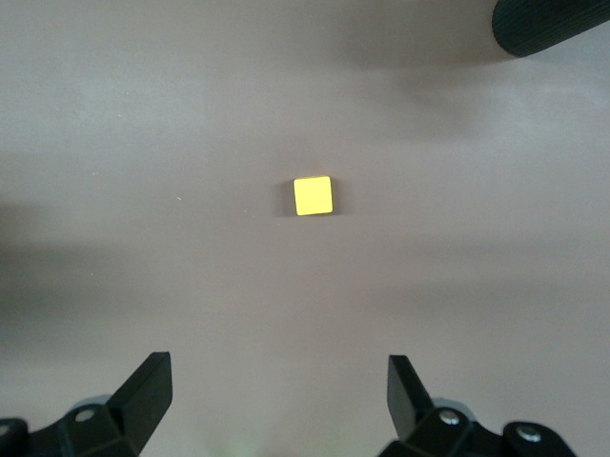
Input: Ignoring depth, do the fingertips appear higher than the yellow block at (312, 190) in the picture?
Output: No
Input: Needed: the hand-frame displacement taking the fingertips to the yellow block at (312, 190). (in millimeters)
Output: Right: 21 millimeters, up: 73 millimeters, forward: 353 millimeters
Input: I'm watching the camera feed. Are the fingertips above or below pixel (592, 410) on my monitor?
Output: Above
